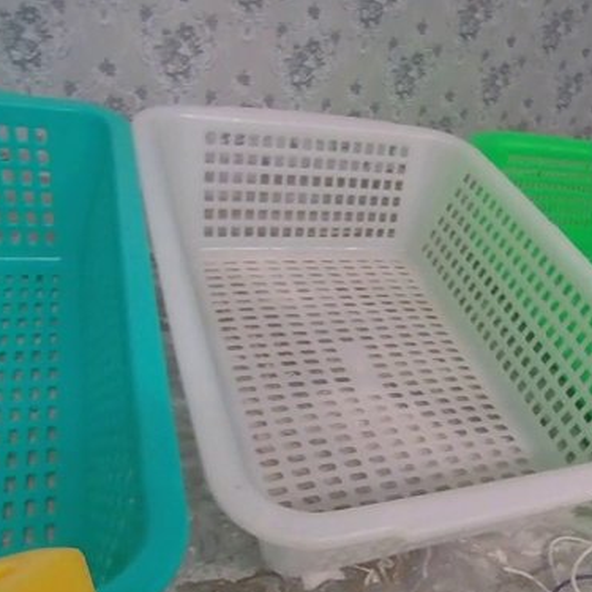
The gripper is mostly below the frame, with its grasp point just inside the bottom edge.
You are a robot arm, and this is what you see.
To bring the tool in line with the teal basket @ 26,430, nudge it left.
For alignment with the white basket @ 415,373, the direction of travel is right.
